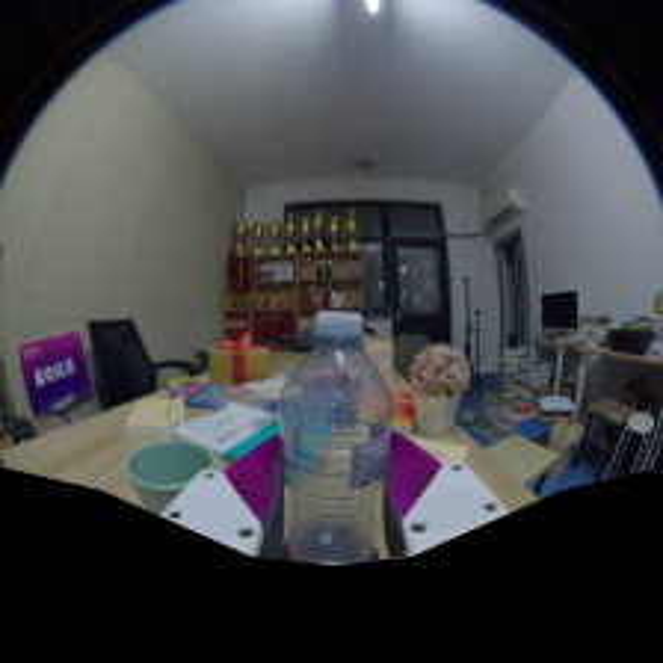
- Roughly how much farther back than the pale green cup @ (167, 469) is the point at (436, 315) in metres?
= 3.33
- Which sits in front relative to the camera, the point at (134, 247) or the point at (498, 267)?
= point at (134, 247)
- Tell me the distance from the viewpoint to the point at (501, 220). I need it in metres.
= 2.87
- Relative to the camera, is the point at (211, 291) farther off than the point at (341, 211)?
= No
